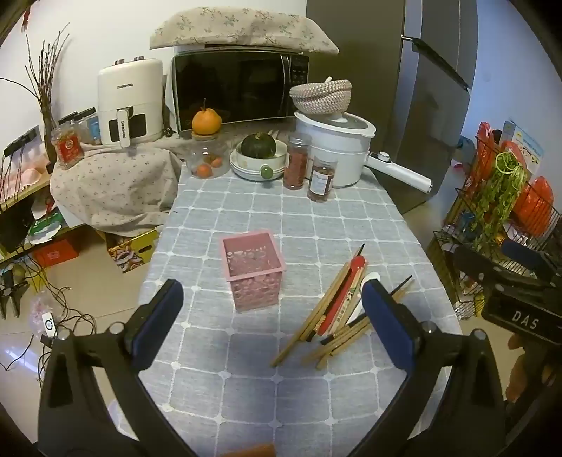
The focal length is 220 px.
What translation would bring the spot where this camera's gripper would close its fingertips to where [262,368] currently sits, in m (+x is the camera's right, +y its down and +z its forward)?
(-0.011, 0.167, 0.115)

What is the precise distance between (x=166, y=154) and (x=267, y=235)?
1.580ft

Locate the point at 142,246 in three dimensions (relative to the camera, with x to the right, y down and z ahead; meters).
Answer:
(-0.465, 0.092, 0.676)

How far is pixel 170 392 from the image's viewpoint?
0.657 feet

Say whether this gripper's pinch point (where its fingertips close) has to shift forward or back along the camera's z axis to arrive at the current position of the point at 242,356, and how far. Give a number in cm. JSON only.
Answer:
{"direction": "forward", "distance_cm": 12.8}

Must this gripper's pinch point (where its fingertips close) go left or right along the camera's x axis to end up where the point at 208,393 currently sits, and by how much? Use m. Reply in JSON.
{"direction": "left", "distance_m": 0.083}

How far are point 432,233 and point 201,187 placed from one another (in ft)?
3.746

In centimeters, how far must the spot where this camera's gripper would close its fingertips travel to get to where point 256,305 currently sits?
21.0

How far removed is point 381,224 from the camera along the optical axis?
0.485 meters

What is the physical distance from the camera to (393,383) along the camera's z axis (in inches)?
8.36

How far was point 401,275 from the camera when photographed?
372 mm

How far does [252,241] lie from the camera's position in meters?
0.315

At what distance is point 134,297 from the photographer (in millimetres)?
616

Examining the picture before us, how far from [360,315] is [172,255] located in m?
0.359

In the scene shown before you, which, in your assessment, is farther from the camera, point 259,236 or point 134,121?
point 134,121

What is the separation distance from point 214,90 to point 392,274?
65.7 centimetres

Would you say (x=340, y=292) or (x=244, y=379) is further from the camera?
(x=340, y=292)

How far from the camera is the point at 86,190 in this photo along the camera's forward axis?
0.496 m

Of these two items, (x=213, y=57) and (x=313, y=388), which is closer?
(x=313, y=388)

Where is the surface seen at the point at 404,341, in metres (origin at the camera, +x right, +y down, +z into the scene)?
(0.051, 0.046, 0.061)

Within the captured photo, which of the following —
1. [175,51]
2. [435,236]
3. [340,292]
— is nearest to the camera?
[340,292]

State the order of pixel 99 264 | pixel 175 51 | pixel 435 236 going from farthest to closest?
1. pixel 99 264
2. pixel 435 236
3. pixel 175 51

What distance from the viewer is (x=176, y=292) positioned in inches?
3.57

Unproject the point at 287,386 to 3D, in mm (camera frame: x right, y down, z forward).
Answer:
(21, 220, 227)

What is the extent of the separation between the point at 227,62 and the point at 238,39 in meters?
0.077

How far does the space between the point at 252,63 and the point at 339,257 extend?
590 millimetres

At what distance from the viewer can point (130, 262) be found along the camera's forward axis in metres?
0.668
